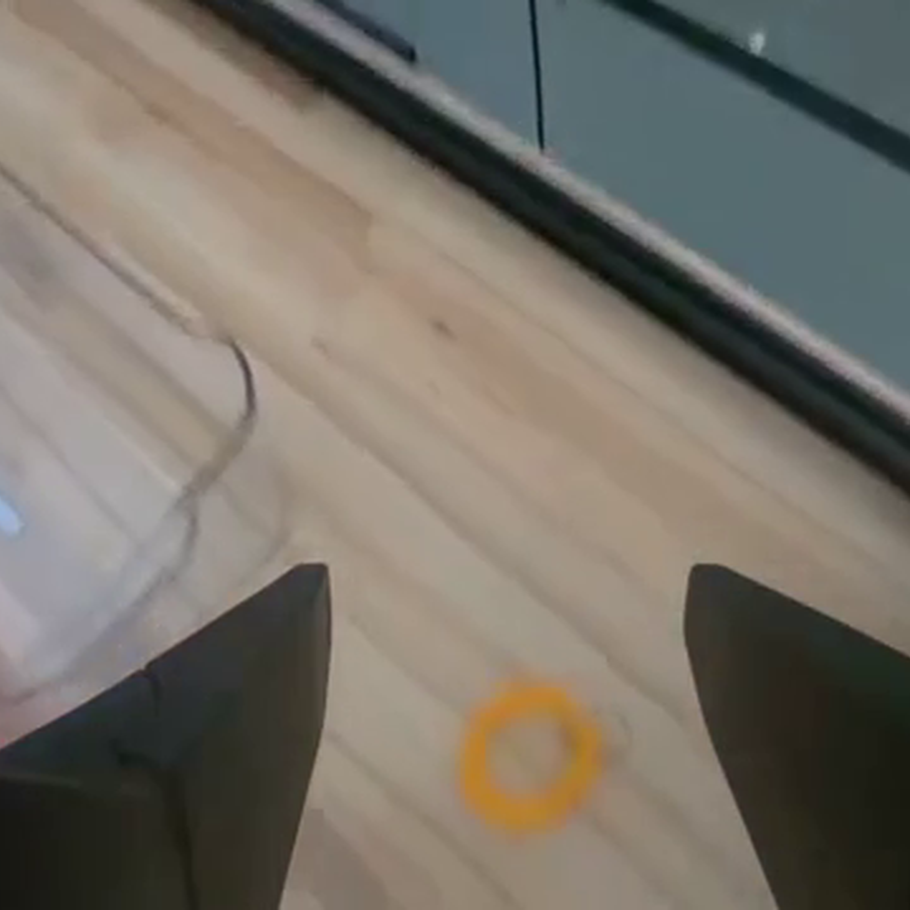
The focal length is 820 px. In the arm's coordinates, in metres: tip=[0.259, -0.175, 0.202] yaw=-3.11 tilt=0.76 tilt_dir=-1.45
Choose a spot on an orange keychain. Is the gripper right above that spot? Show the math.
Orange keychain: pixel (527, 754)
Going straight down, the gripper lands at: (510, 732)
Offset right in the image ~ 0.006 m
Offset up in the image ~ -0.007 m
Image right, in the arm's axes = (cos(yaw), sin(yaw)) = (cos(-3.11), sin(-3.11)) = (-1.000, -0.032)
Image up, in the arm's axes = (-sin(yaw), cos(yaw)) = (0.032, -1.000)
Move = offset right * image right + offset up * image up = 0.006 * (-1.000, -0.032) + (-0.007) * (0.032, -1.000) = (-0.006, 0.007) m
Target = tip + move = (0.259, -0.175) + (-0.006, 0.007) = (0.253, -0.168) m
Distance to move = sqrt((-0.006)**2 + 0.007**2) = 0.009 m
Lined up (within 0.02 m)? 0.009 < 0.02, so yes
